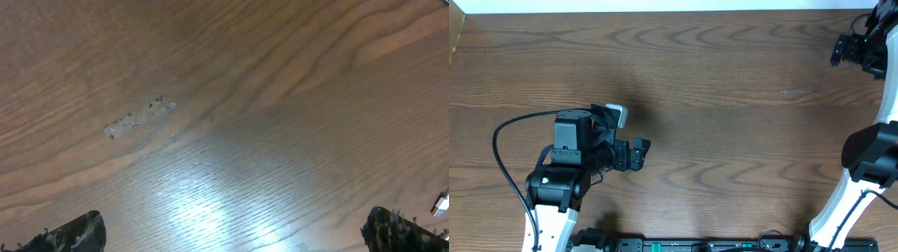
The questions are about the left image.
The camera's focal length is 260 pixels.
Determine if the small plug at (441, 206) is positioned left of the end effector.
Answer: Nope
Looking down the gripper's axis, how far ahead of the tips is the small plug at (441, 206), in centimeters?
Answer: 18.3 centimeters
